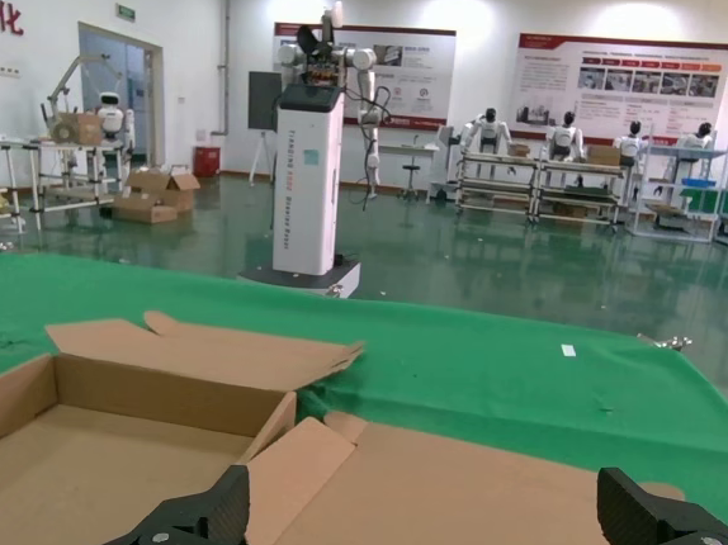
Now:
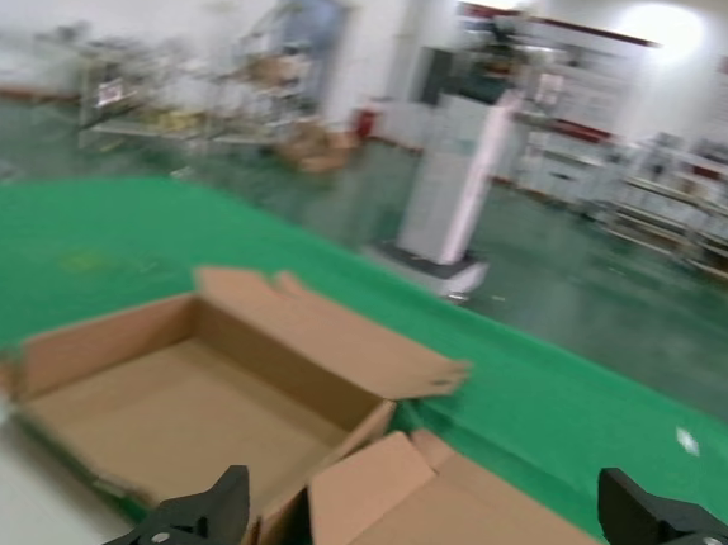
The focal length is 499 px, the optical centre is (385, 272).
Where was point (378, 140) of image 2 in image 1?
[227, 173]
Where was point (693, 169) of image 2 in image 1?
[522, 135]
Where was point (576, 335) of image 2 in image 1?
[464, 306]
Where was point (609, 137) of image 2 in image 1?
[445, 123]
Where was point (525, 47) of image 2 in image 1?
[347, 51]
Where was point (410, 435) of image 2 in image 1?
[321, 419]
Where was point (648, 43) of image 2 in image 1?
[455, 33]
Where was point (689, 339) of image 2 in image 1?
[558, 281]
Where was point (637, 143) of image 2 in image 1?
[471, 123]
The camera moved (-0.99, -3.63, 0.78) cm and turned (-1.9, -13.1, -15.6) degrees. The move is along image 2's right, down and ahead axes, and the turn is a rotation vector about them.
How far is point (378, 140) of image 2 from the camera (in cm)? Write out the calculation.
Same point in image 1: (227, 173)
Lens distortion: small
Without the rotation = (227, 173) rotated by (1.9, 13.1, 15.6) degrees = (377, 137)
Parallax in y = 137 - 140 = -3 px, too small to triangulate
Depth ≈ 615.8 cm
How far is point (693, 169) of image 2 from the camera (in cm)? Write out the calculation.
Same point in image 1: (522, 135)
Lens distortion: small
Without the rotation = (522, 135) rotated by (1.9, 13.1, 15.6) degrees = (696, 165)
Parallax in y = 165 - 169 = -4 px, too small to triangulate
Depth ≈ 534.4 cm
